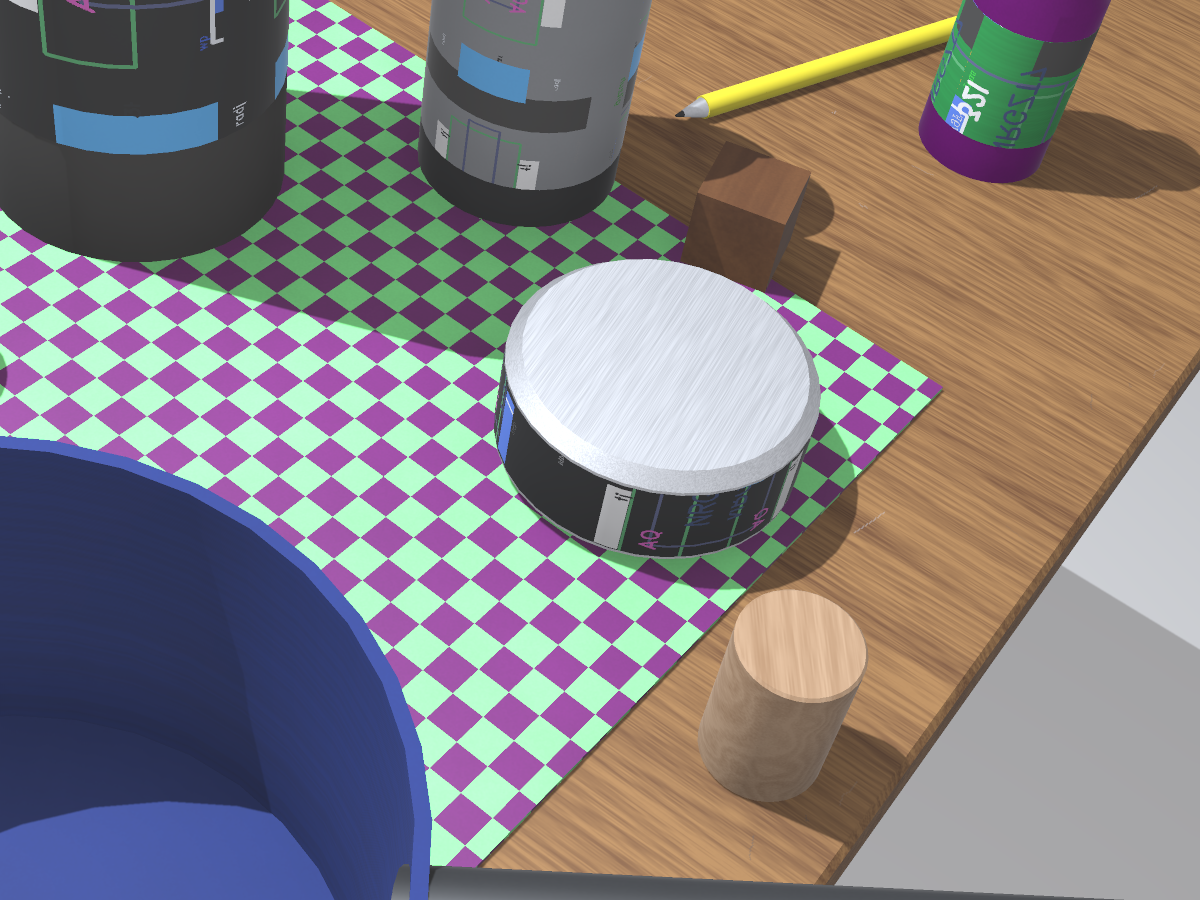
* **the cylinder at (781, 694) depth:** 40.0 centimetres.
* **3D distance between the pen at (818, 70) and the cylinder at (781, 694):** 29.1 centimetres.
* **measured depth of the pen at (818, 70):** 62.1 centimetres.
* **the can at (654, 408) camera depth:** 46.2 centimetres.
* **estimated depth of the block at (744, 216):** 53.2 centimetres.
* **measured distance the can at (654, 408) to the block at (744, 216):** 9.6 centimetres.
